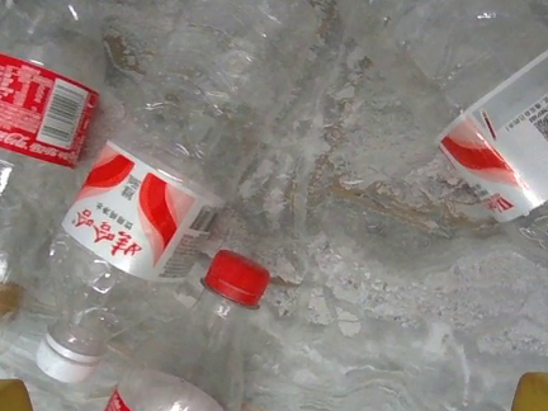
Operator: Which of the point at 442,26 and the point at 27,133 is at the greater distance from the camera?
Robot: the point at 27,133
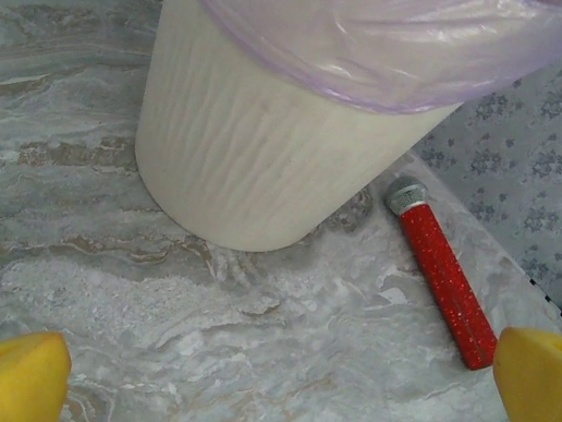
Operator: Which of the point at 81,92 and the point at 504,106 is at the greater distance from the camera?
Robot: the point at 504,106
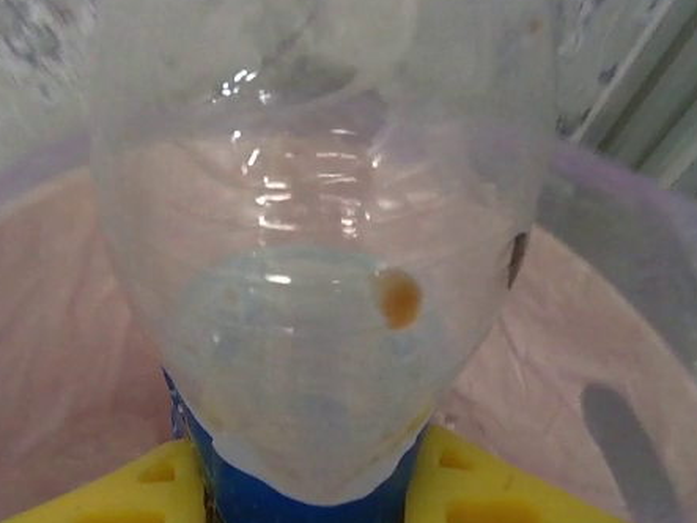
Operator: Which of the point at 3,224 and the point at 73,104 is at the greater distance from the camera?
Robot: the point at 73,104
